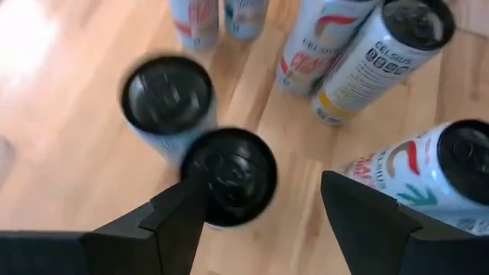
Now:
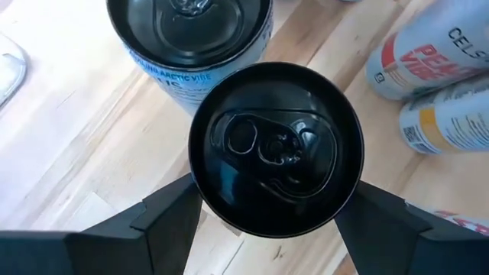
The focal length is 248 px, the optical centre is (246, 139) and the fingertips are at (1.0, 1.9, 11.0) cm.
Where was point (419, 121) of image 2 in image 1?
[321, 103]
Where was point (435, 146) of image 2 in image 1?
[338, 116]
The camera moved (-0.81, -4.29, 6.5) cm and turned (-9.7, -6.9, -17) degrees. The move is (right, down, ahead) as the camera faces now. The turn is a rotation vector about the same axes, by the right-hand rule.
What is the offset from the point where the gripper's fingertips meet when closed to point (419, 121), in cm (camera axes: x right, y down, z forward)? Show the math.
Match in image 1: (321, 103)
Lens distortion: small
Corrected for the turn = (321, 103) rotated by (9.7, 6.9, 17) degrees = (372, 87)
Shift in x = 372 - 419 = -47 px
Pixels from centre = 372 - 246 = 126 px
Depth = (focal length · move right - pixels from centre · move ahead) / shift = (248 · (-0.81) - 126 · 6.5) / (-47) = (-200.88 - 819) / (-47) = -1019.88 / (-47) = 21.7 cm
Right of the camera ≈ 15.4 cm
Down from the camera ≈ -1.6 cm
Offset = (right, down, depth) - fingertips = (15.4, -1.6, 21.7) - (1.0, 1.9, 11.0) = (14.4, -3.5, 10.7) cm
Between the fingers? no
